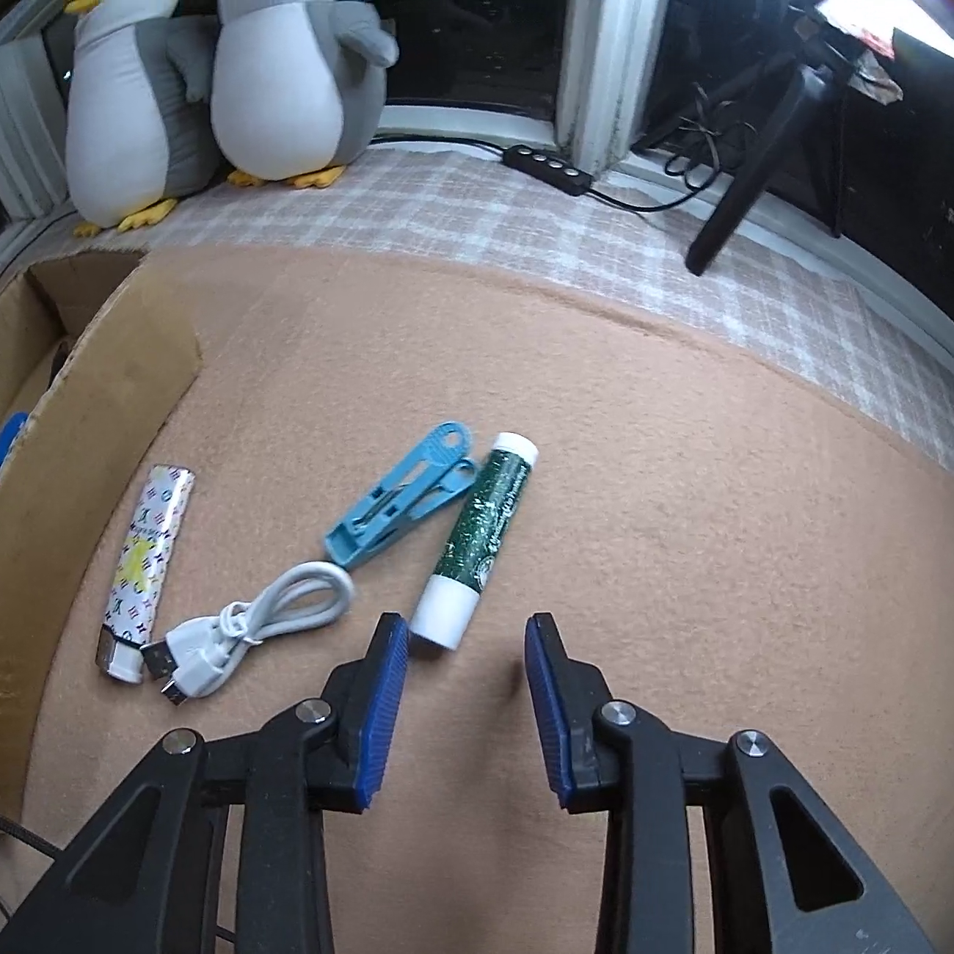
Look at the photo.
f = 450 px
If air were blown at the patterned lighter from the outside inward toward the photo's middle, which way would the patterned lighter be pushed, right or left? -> right
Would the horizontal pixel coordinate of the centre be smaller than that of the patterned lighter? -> no
